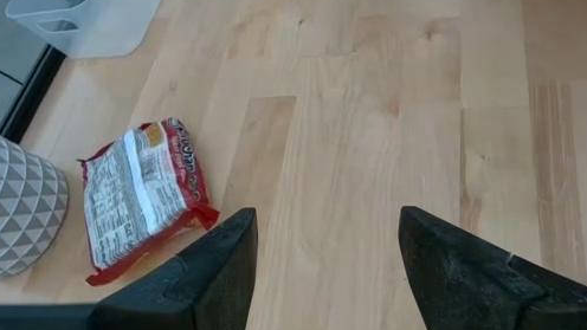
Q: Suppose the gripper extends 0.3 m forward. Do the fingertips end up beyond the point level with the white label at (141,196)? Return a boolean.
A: true
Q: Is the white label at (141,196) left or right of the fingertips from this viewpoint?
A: left
